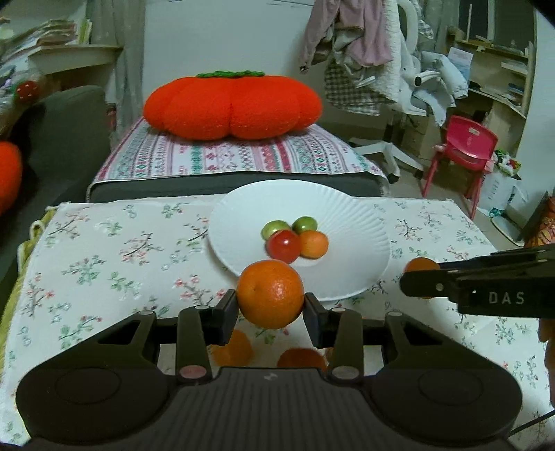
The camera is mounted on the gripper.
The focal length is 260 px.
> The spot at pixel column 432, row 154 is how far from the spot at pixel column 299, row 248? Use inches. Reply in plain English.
That's roughly 83.1 inches.
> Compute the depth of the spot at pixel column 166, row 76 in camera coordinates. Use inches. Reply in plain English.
Looks like 58.9 inches.
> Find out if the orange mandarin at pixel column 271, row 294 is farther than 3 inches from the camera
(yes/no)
yes
